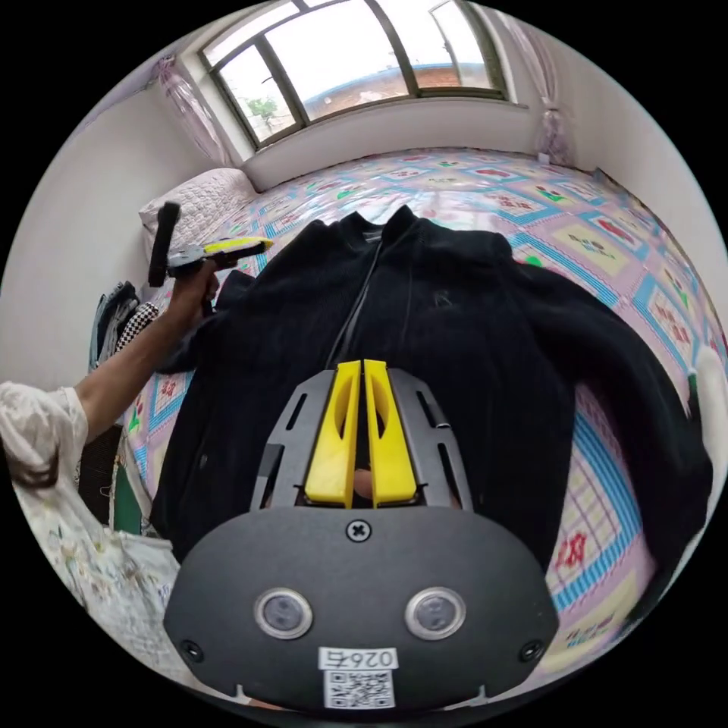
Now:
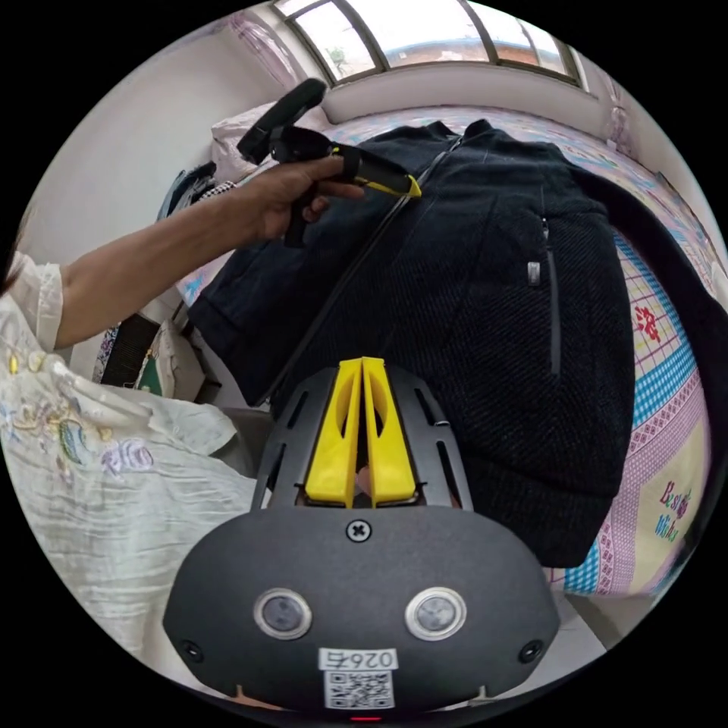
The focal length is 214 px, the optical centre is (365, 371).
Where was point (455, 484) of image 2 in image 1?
on the gripper
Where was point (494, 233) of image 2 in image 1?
hidden
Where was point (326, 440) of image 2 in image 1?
moved
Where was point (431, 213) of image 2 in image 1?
hidden
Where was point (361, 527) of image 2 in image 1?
on the gripper
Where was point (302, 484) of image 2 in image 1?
on the gripper
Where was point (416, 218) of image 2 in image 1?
hidden
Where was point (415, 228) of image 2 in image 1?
hidden
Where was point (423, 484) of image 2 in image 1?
on the gripper
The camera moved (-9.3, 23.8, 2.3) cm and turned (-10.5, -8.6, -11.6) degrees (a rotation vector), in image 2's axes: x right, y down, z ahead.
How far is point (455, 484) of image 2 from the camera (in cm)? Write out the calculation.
In image 1: it moves with the camera, so can't triangulate
Estimated depth ≈ 6.2 cm
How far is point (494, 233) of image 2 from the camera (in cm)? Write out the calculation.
In image 1: hidden, so can't triangulate
Estimated depth ≈ 15.1 cm
